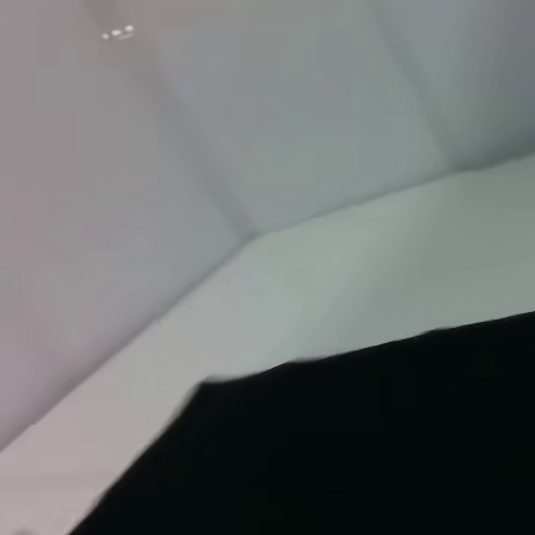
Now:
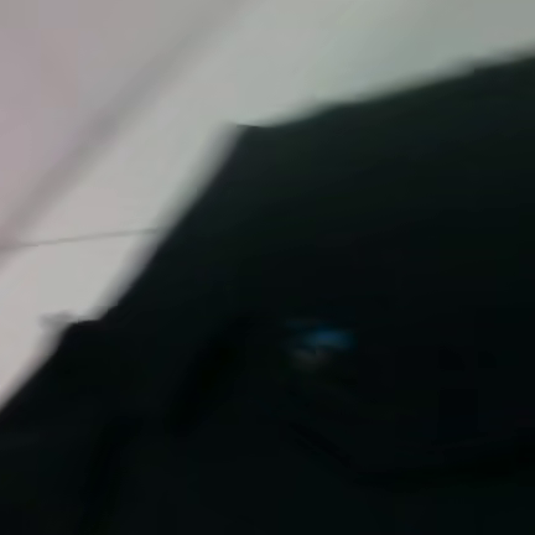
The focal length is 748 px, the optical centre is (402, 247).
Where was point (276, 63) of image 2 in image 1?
[293, 337]
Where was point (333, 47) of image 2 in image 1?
[351, 325]
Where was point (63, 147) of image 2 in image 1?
[63, 403]
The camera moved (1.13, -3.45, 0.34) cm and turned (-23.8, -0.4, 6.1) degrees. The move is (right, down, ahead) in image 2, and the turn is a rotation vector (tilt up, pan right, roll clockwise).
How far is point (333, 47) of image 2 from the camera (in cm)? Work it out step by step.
Match in image 1: (351, 325)
Lens distortion: small
Corrected for the turn = (351, 325) rotated by (23.8, 0.4, -6.1) degrees = (346, 12)
Disparity in y = 12 − 47 = -35 px
Pixels from centre = 12 − 247 = -235 px
Depth = (focal length × move down − pixels from centre × move ahead) ÷ disparity = (748 × (-3.45) − (-235) × 0.34) ÷ (-35) = (-2580.6 − (-79.9)) ÷ (-35) = -2500.7 ÷ (-35) = 71.4 cm
